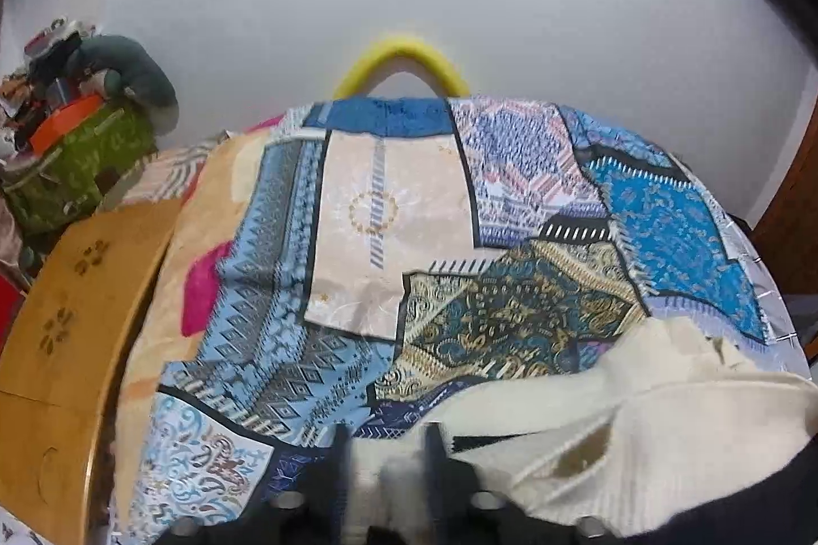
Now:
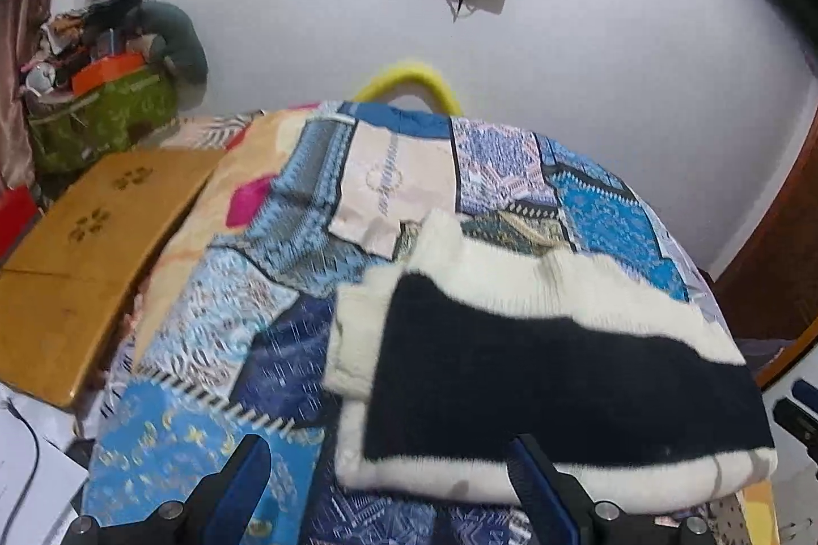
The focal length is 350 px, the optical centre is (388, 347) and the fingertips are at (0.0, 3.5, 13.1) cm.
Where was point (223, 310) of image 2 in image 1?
[181, 507]
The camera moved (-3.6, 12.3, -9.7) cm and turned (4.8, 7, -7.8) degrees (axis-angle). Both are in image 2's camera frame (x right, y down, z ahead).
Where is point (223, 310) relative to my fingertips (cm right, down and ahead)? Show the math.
Match in image 1: (181, 507)
Lens distortion: too large to triangulate
Estimated depth ≈ 24.6 cm
Right of the camera ≈ -12.7 cm
Down from the camera ≈ -2.8 cm
From the fingertips = (right, down, depth) − fingertips = (-12.7, -2.8, 24.6) − (0.0, 3.5, 13.1) = (-12.7, -6.3, 11.5) cm
Would the fingertips close on that exact spot? no
